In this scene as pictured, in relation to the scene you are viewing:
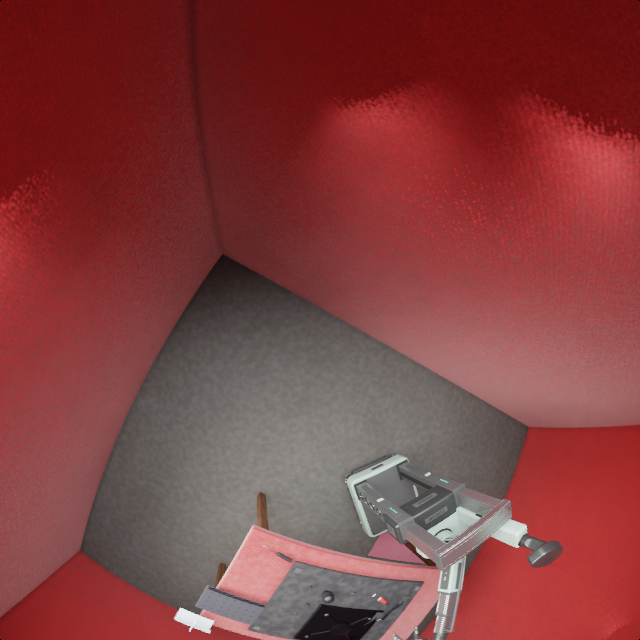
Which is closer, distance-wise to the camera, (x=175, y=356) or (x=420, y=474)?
(x=420, y=474)

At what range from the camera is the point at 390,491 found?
66.67 inches

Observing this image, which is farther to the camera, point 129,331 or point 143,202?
point 129,331

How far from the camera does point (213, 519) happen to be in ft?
5.234

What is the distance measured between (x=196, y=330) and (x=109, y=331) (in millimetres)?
855

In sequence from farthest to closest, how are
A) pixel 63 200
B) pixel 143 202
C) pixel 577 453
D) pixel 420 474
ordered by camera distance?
pixel 577 453, pixel 420 474, pixel 143 202, pixel 63 200

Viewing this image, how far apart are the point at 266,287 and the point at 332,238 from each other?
3.218ft

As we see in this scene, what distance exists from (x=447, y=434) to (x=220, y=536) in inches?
84.61

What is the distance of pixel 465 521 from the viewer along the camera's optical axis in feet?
3.378

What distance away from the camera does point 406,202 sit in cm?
90.2

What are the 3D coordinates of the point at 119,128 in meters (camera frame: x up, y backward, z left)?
(0.625, -0.558, 0.654)

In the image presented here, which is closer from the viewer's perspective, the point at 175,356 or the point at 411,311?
the point at 411,311

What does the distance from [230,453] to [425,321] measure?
1.649 m

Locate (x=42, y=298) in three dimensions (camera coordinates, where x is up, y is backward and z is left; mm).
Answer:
(74, -589, 961)

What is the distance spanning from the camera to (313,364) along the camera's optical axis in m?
2.082

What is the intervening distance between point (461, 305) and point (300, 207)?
0.942 m

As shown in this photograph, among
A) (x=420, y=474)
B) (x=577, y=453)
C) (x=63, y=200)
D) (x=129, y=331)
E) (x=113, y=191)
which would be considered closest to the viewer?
(x=63, y=200)

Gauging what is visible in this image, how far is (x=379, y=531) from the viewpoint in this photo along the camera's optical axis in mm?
1591

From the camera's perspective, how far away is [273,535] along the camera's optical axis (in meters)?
1.098

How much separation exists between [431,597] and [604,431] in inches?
84.18

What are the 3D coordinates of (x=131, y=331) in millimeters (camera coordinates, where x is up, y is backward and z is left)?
(-67, -1324, 1099)

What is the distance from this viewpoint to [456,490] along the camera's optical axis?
3.695ft

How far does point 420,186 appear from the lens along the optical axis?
0.808m
